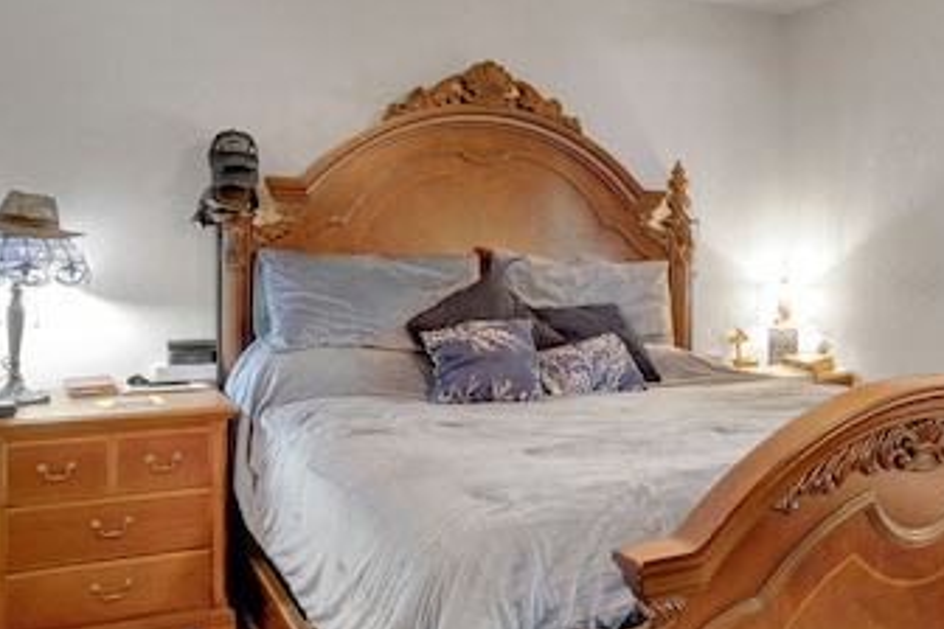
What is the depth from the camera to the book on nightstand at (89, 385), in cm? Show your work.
Opposite edges: (64, 389), (119, 384)
True size parallel to the image plane ≈ 19.0 cm
Size in the image = √((119 - 64)² + (389 - 384)²) = 55 px
Focal length ≈ 940 px
Distance = focal length · true size / size in the image = 940 · 19.0 / 55 = 324.7 cm
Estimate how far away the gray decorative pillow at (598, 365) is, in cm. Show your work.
Opposite edges: (539, 375), (637, 364)
True size parallel to the image plane ≈ 34.9 cm
Size in the image = √((637 - 539)² + (375 - 364)²) = 99 px
Distance = focal length · true size / size in the image = 940 · 34.9 / 99 = 331.4 cm
